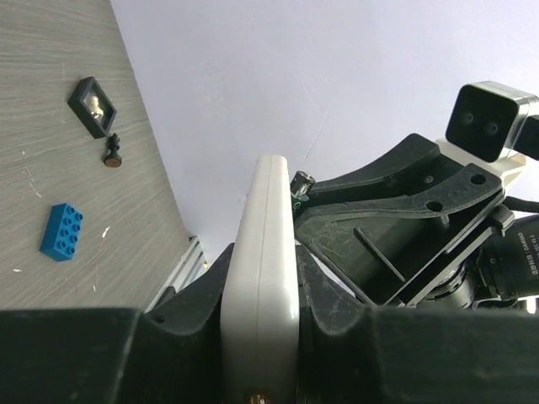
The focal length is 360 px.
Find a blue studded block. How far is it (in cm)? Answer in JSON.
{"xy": [61, 237], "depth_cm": 42.8}
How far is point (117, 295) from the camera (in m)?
0.541
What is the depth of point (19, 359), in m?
0.031
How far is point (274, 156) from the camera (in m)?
0.180
